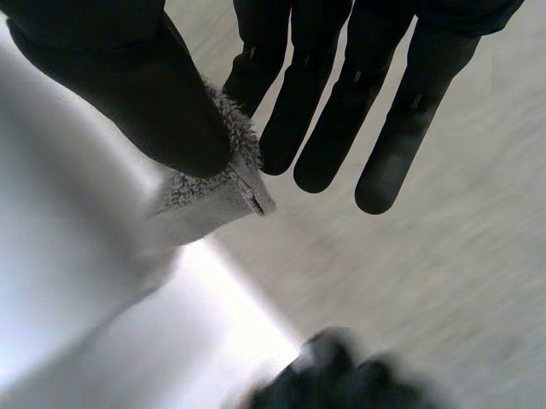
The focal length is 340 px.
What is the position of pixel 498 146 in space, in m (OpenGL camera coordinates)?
(0.305, 0.074, -0.444)

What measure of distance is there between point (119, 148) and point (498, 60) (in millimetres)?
580

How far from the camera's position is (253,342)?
0.489m

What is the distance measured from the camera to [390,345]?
551 millimetres

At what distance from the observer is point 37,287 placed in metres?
0.316

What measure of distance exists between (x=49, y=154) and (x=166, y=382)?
1.092 ft

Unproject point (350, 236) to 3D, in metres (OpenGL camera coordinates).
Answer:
(0.129, -0.056, -0.540)

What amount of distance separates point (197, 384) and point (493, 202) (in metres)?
0.446

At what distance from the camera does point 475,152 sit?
17.95 inches

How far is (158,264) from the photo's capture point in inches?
17.89

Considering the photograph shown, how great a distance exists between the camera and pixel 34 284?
31.6 cm

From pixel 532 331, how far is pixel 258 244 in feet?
1.411

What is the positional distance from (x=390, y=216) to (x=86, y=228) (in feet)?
1.379

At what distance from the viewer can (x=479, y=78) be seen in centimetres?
43.8

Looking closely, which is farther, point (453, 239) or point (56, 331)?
point (453, 239)

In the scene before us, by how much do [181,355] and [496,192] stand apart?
0.457m

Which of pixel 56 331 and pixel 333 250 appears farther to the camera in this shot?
pixel 333 250

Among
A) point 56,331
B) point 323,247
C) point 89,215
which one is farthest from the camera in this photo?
point 323,247

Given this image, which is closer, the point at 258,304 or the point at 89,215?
the point at 89,215

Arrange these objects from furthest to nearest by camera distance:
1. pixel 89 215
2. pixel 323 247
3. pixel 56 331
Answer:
pixel 323 247
pixel 89 215
pixel 56 331

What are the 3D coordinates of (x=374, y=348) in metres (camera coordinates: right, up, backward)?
(0.174, -0.246, -0.560)

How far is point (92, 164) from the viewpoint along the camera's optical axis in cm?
50.1

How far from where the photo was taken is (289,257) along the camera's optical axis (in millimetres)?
583
